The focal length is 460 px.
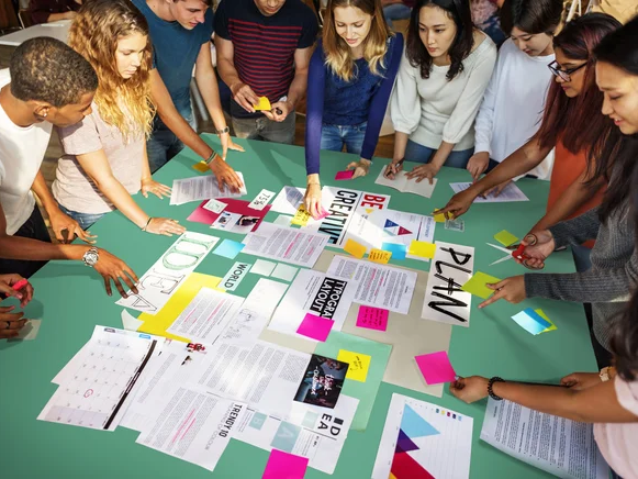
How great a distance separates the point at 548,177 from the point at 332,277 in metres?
1.22

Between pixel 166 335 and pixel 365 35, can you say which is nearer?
pixel 166 335

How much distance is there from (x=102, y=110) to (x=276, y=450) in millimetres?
1214

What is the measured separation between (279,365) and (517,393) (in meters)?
0.55

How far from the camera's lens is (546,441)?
3.34 ft

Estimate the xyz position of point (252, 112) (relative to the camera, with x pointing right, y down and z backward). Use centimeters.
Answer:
(-31, -59, -217)

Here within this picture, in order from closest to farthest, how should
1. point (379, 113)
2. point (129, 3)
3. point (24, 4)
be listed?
point (129, 3) → point (379, 113) → point (24, 4)

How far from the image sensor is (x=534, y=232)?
154 centimetres

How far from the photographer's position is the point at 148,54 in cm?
160

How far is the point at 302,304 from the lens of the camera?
1.33m

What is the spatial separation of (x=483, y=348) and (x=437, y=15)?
119 centimetres

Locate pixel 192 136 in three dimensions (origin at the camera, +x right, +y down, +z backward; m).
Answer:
(-0.52, -0.43, -1.92)

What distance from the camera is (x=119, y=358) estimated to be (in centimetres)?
115

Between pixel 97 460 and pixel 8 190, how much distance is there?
90 cm

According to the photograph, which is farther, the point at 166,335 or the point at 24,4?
the point at 24,4

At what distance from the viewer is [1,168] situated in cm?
128

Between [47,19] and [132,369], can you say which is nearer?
[132,369]

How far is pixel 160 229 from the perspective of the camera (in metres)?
1.57

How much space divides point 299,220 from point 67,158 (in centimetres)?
85

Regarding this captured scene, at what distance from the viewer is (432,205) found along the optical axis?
1.78m

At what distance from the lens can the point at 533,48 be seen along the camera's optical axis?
1.76 meters

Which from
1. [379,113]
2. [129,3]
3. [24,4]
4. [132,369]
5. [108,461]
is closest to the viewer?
[108,461]

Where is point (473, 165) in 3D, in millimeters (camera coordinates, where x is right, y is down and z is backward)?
(655, -314, -1968)
